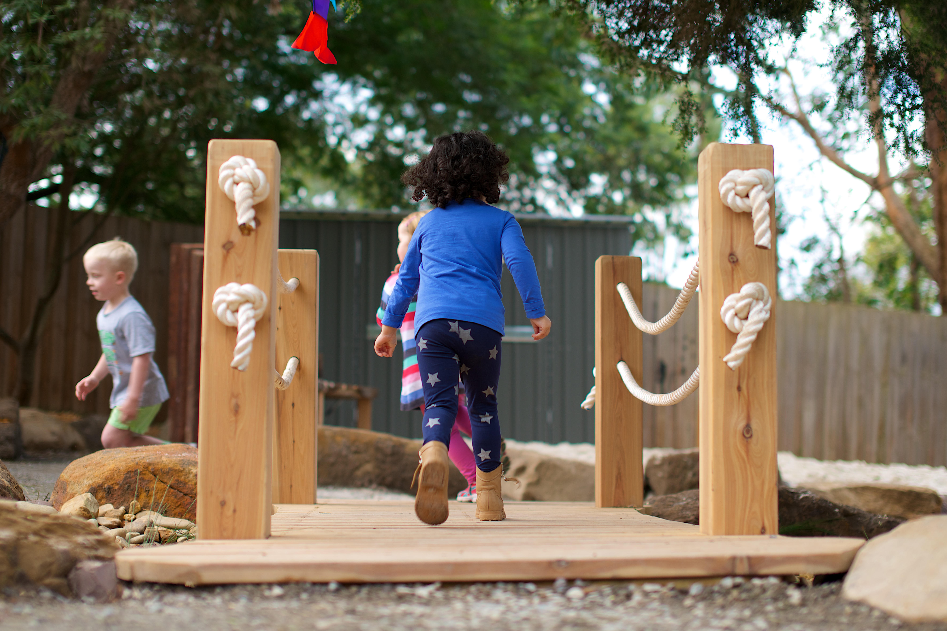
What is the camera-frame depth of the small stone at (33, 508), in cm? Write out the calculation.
Opposite edges: (15, 504), (57, 511)
True size parallel to the image plane ≈ 12.2 cm
Size in pixels = sqrt((57 - 15)^2 + (511 - 504)^2) = 43 px
Focal length ≈ 730 px
Distance = focal length * true size / size in pixels = 730 * 12.2 / 43 = 207.1 cm
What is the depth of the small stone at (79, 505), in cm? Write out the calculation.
Opposite edges: (61, 506), (99, 506)
True size parallel to the image plane ≈ 15.0 cm
Size in pixels = 99 - 61 = 38 px
Distance = focal length * true size / size in pixels = 730 * 15.0 / 38 = 288.2 cm
